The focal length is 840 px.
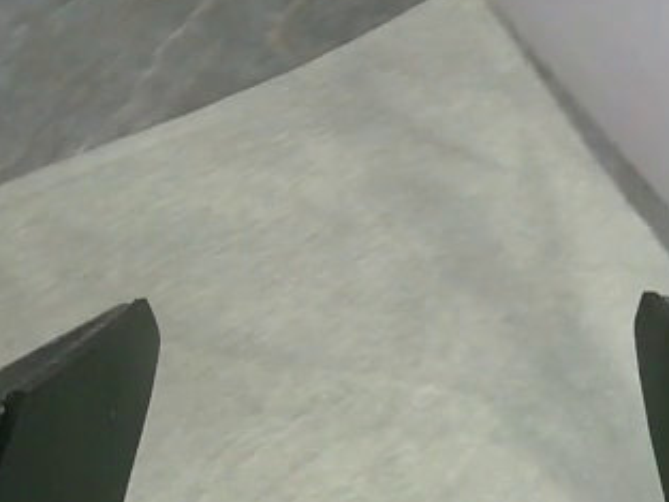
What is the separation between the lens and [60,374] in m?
0.11

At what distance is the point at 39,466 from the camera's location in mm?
107

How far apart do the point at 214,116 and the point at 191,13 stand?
0.07 meters

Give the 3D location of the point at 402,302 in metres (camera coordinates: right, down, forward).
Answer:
(0.040, 0.030, 0.490)

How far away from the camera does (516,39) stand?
65.1 cm

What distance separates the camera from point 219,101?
0.48 meters

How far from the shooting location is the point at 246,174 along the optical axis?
47.1 centimetres

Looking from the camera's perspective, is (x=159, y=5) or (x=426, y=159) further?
(x=426, y=159)

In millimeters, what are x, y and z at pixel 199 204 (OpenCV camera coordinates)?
(-70, -25, 448)

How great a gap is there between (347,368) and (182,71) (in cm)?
19.0

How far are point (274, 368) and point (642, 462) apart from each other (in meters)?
0.27

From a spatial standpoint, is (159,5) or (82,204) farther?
(159,5)

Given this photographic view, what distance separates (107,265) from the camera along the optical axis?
40.9 centimetres

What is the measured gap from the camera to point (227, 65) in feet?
1.62

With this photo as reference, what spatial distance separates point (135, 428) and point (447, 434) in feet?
1.14

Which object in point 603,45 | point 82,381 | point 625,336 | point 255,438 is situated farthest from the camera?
point 603,45

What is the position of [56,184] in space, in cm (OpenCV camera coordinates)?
(-13.3, -3.2, 41.2)

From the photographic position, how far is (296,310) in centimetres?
45.1

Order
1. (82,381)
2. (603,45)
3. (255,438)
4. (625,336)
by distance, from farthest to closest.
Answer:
(603,45), (625,336), (255,438), (82,381)

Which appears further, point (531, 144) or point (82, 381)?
point (531, 144)

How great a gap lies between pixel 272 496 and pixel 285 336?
8.1cm

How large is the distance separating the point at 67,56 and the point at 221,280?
0.467ft

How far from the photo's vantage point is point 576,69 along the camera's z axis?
0.69 meters
